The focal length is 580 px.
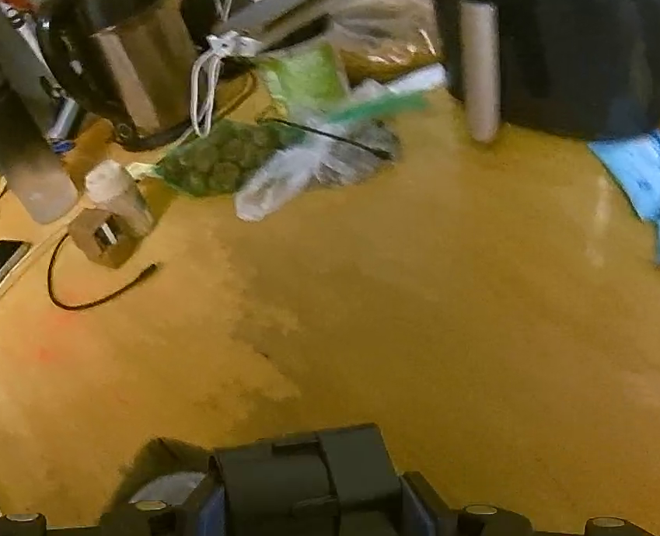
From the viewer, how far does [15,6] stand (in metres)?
1.90

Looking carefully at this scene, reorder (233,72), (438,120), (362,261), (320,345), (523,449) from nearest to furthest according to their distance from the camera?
(523,449)
(320,345)
(362,261)
(438,120)
(233,72)

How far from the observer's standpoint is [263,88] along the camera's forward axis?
806mm

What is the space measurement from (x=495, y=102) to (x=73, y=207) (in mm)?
527

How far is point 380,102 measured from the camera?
1.979 ft

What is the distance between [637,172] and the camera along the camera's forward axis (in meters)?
0.44

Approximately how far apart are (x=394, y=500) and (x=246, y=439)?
0.872 ft

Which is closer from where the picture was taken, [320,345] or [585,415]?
[585,415]

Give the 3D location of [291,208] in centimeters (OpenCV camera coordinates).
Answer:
(-3.7, -5.7, 55.3)

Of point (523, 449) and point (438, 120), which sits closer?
point (523, 449)

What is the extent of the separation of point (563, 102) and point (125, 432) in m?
0.47

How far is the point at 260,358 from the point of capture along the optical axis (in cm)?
42.3

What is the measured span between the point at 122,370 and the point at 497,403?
29.6cm

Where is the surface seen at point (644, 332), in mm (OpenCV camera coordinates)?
(211, 37, 349)

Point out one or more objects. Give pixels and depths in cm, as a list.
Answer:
- black block (305, 492): 12.1 cm

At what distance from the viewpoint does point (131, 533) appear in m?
0.08

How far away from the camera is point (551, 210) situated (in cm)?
46.1

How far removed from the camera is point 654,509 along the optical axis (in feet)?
0.86
